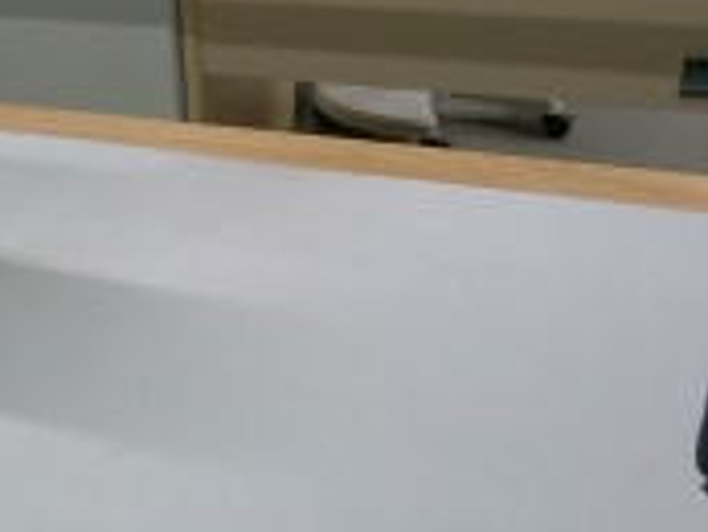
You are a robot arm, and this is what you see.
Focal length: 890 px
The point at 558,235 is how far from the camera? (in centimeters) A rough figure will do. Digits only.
38
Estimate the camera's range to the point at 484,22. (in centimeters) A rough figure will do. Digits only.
142
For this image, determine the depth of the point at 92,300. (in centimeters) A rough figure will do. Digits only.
33
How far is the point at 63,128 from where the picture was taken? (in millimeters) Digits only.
551
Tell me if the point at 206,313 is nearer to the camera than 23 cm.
no
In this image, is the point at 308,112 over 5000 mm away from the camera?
no
